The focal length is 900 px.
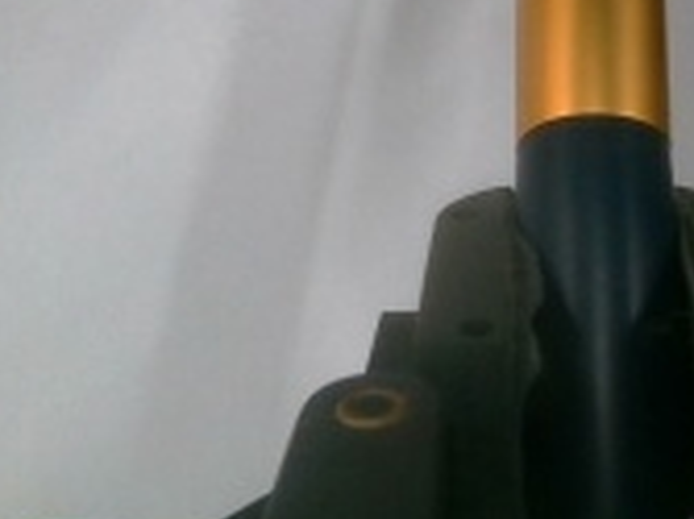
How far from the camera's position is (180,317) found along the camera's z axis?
0.516 feet

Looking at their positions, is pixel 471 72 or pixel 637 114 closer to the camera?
pixel 637 114

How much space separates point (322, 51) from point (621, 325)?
4.50 inches

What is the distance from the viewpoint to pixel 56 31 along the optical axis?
6.83 inches

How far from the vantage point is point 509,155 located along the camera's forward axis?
170 mm

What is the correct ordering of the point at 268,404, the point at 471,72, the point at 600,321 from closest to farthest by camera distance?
the point at 600,321 → the point at 268,404 → the point at 471,72

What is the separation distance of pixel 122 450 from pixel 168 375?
1.3 cm

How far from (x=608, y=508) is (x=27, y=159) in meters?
0.124

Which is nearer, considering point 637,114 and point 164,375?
point 637,114

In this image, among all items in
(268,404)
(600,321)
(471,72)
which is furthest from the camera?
(471,72)

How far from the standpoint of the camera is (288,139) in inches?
6.64

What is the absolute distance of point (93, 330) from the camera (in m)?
0.156

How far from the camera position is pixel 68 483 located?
14.8 cm

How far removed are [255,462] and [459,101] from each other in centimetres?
7.6

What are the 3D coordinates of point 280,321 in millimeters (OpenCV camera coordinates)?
(-11, 10, 158)

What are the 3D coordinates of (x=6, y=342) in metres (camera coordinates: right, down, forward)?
(-0.053, 0.013, 0.155)

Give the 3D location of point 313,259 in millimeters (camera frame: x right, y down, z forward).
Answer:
(-5, 0, 162)

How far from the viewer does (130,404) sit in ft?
0.500

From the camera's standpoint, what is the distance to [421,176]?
168 millimetres

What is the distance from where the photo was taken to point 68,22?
0.174 meters

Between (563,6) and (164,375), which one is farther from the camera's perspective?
(164,375)

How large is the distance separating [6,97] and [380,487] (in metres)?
0.131

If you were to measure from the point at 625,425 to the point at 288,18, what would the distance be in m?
0.124
